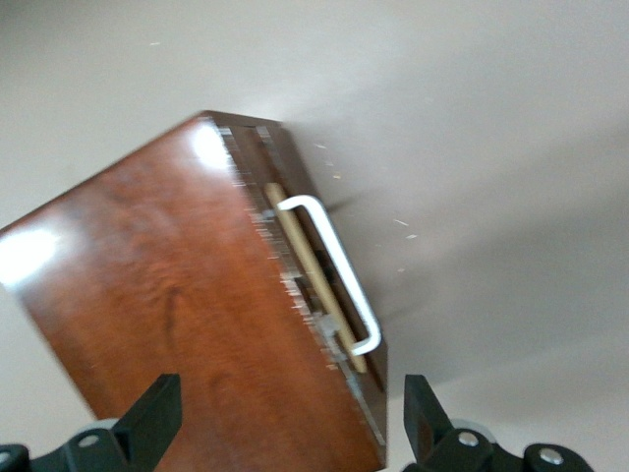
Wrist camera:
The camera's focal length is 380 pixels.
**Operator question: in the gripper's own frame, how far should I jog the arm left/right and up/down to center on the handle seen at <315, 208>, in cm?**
The sideways and vertical offset from the gripper's axis to the handle seen at <315, 208> is 0.9 centimetres to the right and 7.4 centimetres up.

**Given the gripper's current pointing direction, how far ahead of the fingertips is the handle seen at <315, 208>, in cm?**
For the fingertips to be even with the handle seen at <315, 208>, the arm must advance 18.4 centimetres.

